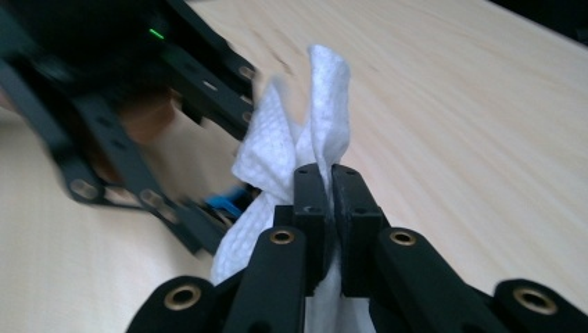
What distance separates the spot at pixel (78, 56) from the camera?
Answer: Its depth is about 11.1 cm.
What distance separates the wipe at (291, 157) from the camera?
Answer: Its depth is about 10.5 cm.
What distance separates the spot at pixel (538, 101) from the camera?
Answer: Its depth is about 27.7 cm.
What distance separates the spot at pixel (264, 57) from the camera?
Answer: Its depth is about 30.8 cm.
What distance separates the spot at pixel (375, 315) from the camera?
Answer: Its depth is about 7.2 cm.
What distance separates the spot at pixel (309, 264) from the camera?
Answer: Its depth is about 7.5 cm.
